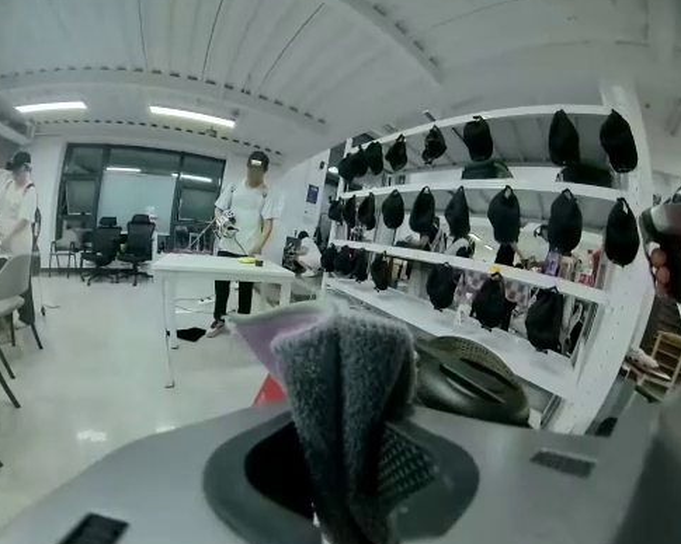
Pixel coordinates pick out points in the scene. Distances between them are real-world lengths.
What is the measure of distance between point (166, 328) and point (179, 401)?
0.43 metres

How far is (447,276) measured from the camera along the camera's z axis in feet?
3.39

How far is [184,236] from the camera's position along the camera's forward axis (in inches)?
151.94

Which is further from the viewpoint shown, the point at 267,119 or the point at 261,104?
the point at 267,119

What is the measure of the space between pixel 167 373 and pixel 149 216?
3354 millimetres

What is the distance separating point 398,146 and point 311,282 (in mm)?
2925

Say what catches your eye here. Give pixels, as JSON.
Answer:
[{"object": "cloth", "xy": [347, 414]}]

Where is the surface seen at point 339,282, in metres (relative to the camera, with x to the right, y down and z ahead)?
(-0.011, 0.091, 1.836)

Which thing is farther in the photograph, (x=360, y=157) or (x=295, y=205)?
(x=295, y=205)

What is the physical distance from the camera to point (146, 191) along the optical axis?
3163 millimetres

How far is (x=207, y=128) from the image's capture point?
322.1cm

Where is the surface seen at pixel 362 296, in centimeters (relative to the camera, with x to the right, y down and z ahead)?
(17.1, 18.5, 158.0)

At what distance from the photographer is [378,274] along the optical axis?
1392mm

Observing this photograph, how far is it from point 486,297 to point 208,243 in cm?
488.5

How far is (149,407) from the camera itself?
0.76m

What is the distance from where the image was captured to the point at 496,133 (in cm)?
104.5

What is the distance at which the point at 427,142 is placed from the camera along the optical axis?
1136 mm

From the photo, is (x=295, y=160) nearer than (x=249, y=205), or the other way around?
(x=249, y=205)
